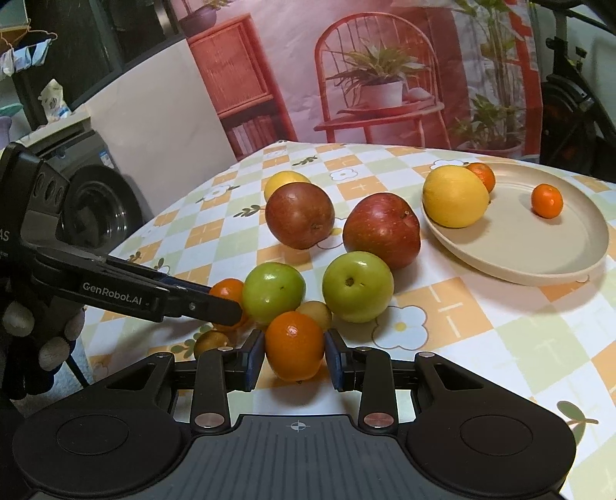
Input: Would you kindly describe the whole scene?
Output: Various fruits, including green and red ones, sit on a table with a checkered, flower-patterned cloth, and a pale plate holds a few more. A black robot arm reaches in from the left, while a dark gripper is in the foreground. Behind the table are a printed backdrop showing a red chair and plants, a front-loading machine on the left and what looks like an exercise bike on the right.
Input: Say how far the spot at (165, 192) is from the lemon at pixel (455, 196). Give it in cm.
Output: 136.0cm
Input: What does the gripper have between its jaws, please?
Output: The gripper has a small orange citrus fruit between its jaws.
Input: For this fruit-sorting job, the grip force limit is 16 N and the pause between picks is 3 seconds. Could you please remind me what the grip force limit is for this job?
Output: 16 N
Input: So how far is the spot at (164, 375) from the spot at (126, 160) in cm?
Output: 143.2cm
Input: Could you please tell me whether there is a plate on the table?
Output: Yes, there is a round, pale plate on the table.
